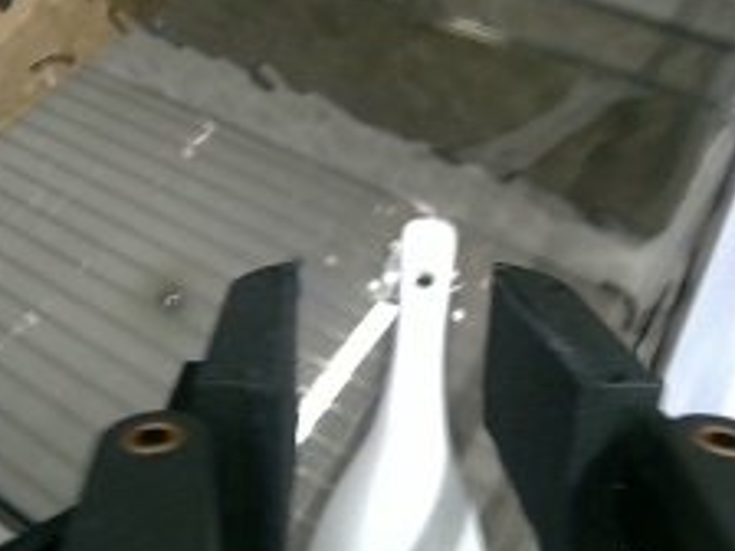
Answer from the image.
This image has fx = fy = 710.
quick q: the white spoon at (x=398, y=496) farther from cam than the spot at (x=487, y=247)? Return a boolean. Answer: false
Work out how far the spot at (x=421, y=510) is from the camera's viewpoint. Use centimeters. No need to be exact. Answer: Around 17 centimeters.
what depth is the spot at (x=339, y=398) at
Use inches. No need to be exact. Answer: The depth is 8 inches.
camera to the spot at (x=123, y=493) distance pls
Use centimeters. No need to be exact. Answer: Depth: 6 centimeters.
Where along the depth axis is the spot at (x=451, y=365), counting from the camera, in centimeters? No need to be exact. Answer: 21 centimeters or so.
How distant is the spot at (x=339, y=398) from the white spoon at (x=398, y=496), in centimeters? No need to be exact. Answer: Approximately 5 centimeters.
